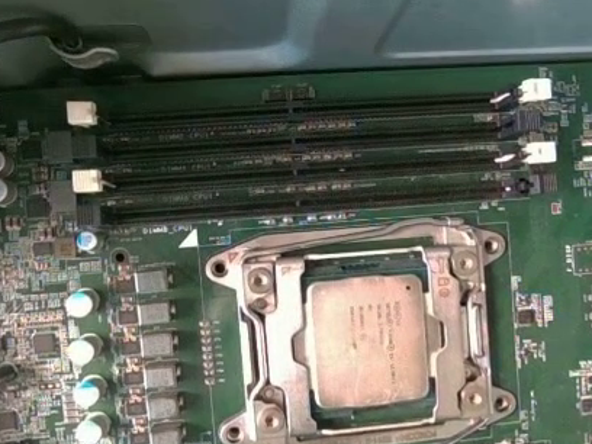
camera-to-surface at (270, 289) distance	7 inches
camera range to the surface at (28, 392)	7 inches
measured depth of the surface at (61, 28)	6 inches
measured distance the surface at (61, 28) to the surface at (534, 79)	6 inches
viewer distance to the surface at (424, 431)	8 inches
